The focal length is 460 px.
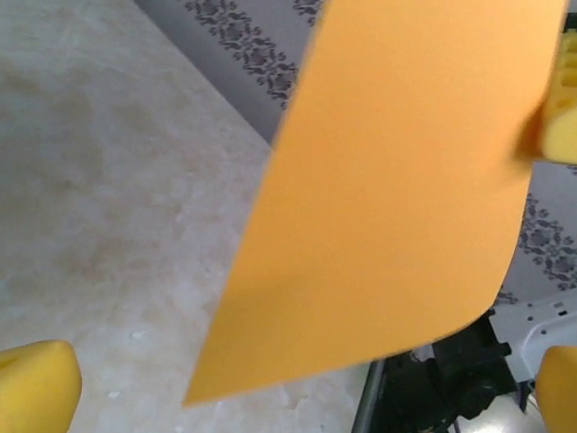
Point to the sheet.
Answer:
[406,160]

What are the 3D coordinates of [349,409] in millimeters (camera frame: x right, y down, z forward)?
(64, 201, 487)

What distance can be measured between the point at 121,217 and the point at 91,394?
0.566 ft

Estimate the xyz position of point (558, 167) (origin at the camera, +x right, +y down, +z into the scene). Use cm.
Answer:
(39.0, -7.0, 64.5)

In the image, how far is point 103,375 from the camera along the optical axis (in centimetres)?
33.4

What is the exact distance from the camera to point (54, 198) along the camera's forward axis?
1.318ft

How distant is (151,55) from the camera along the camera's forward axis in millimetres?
681

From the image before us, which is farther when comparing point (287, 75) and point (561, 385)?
point (287, 75)

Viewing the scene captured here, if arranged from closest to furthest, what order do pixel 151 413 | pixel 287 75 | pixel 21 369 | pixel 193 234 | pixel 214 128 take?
pixel 21 369
pixel 151 413
pixel 193 234
pixel 214 128
pixel 287 75

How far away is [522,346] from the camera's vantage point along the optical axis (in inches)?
17.26

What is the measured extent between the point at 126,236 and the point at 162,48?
1.339ft

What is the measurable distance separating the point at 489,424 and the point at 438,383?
0.253 m

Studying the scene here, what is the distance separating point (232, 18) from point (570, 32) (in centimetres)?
68.0

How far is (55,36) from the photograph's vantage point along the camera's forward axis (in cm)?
54.8

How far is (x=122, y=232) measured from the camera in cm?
43.0

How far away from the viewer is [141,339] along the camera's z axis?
14.67 inches

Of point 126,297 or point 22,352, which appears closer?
point 22,352

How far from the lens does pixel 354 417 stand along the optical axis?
48.3 cm
